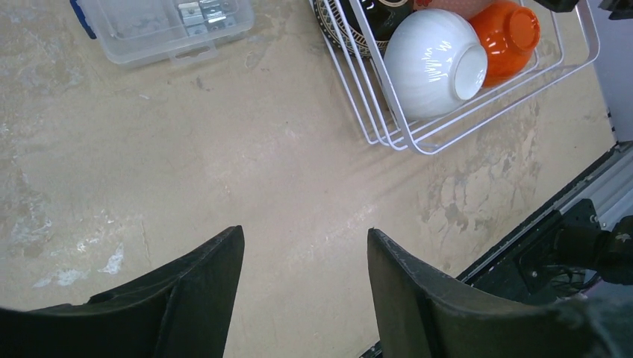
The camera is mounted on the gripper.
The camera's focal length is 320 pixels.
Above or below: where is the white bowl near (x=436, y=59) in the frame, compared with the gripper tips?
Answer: above
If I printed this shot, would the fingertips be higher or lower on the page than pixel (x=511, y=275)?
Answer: higher
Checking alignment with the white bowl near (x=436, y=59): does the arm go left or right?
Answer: right
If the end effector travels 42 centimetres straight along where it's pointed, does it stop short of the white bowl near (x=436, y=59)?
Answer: no
